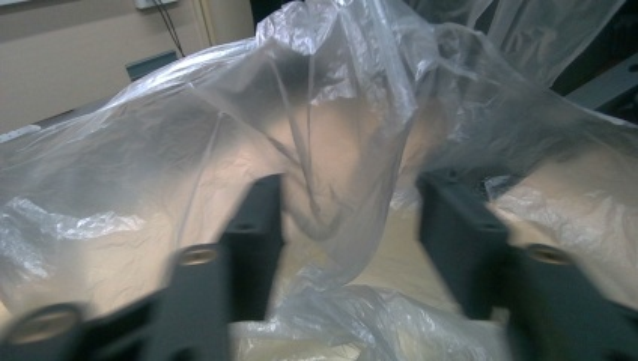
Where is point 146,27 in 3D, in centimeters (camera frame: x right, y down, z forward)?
(-66.0, -58.1, 123.3)

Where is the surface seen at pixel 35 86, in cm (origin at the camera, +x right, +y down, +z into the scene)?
(-95.7, -31.6, 108.9)

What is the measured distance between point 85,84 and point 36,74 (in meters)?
0.136

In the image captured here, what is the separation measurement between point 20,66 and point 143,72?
37.5 cm

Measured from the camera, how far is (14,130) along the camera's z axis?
1.107 meters

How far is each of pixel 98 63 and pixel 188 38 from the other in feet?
1.172

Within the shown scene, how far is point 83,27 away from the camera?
3.600ft

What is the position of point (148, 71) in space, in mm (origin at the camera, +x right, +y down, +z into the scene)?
(-702, -445, 1324)

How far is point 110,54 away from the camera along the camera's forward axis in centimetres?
119.6

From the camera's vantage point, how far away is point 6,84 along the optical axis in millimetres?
1036

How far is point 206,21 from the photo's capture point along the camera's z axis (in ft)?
4.472

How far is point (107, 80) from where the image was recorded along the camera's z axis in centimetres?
123.2

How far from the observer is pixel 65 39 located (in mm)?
1081

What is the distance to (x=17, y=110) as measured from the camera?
108.7 centimetres

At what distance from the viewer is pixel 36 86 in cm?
109.2
